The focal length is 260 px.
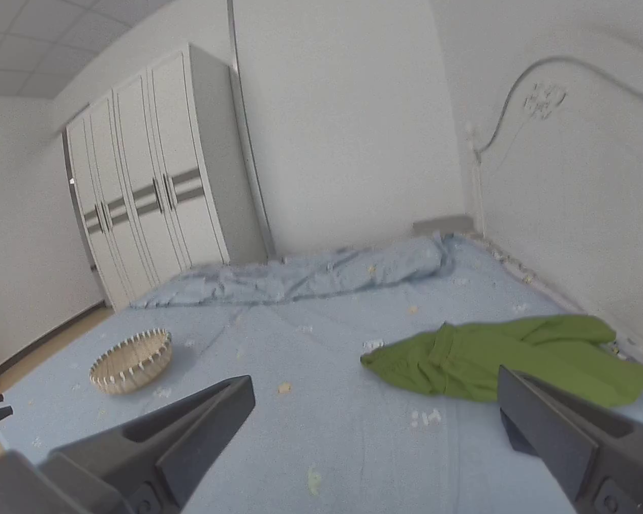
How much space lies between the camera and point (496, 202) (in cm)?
96.4

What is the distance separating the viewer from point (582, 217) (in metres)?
0.430

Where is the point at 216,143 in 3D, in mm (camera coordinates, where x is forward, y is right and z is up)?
(1661, -726, 747)

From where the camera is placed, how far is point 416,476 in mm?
290

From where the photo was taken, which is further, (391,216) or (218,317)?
(391,216)

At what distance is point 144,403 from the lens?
1.848 feet

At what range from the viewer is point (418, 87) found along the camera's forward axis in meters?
1.559

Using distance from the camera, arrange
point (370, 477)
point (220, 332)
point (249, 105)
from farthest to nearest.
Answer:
point (249, 105), point (220, 332), point (370, 477)

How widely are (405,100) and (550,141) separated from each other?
1.375 metres

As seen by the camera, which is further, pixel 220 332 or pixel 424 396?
pixel 220 332

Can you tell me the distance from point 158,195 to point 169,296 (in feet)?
2.721

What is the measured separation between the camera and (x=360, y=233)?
77.75 inches

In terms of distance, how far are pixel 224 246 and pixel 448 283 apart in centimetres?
137.0

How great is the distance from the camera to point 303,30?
1.607 m

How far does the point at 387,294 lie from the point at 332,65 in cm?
171.5

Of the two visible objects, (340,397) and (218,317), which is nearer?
(340,397)

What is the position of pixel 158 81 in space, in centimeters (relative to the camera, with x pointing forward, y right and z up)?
(144.9, -114.5, 114.7)

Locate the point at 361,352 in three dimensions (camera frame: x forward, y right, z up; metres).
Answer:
(0.607, 0.091, -0.230)

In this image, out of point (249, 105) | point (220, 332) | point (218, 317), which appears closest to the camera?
point (220, 332)

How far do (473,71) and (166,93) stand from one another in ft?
5.990

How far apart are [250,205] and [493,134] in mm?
1719

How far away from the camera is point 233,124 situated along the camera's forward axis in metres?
1.865

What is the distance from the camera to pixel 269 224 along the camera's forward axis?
83.94 inches
